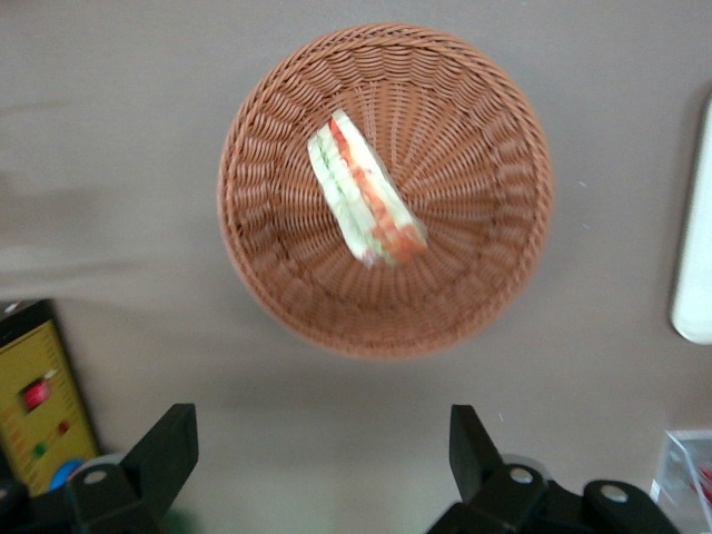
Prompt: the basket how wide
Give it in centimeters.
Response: 28.7cm

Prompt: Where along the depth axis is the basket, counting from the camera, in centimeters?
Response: 39.3cm

